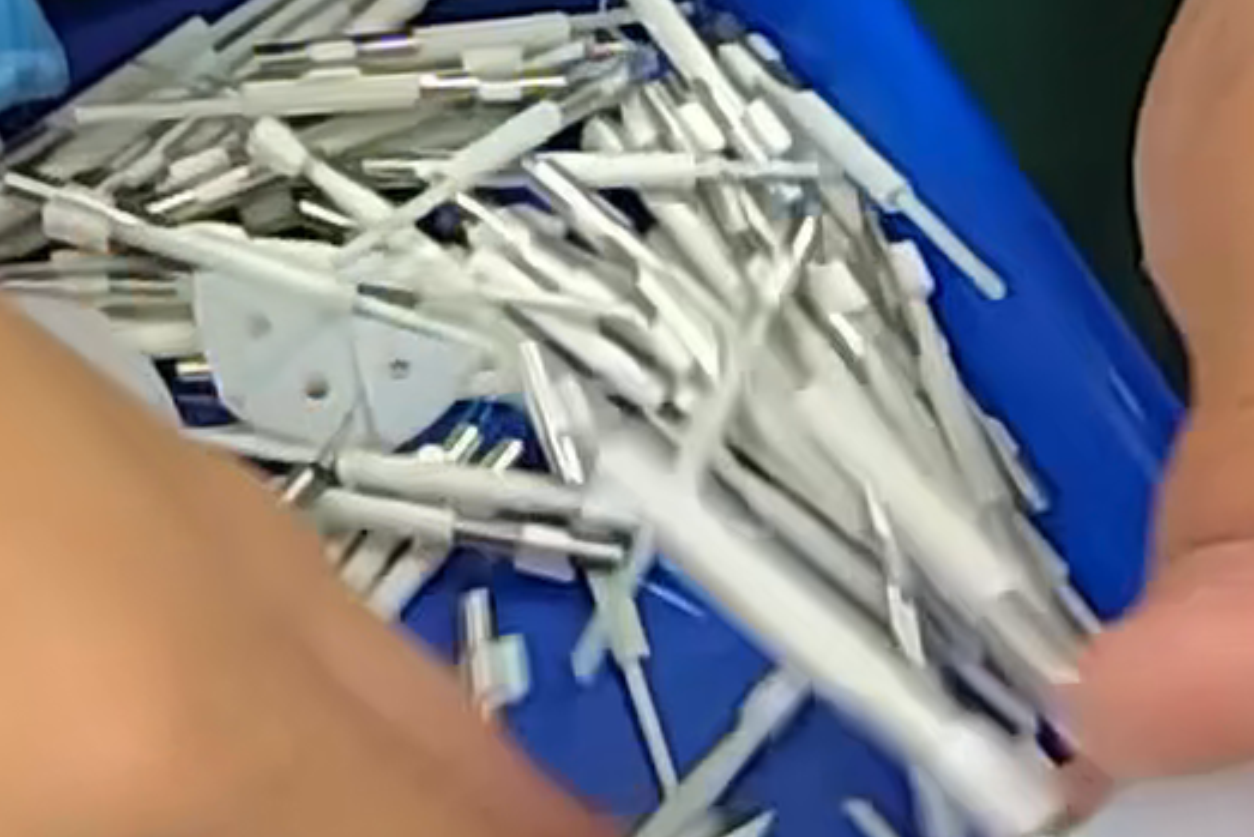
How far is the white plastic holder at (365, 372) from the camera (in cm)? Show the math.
Endpoints: (192, 315), (499, 389)
Real span ≈ 4.4 cm
Apparent span = √((499 - 192)² + (389 - 315)²) = 316 px
Focal length ≈ 1830 px
Depth = focal length · real span / apparent span = 1830 · 4.4 / 316 = 25.5 cm
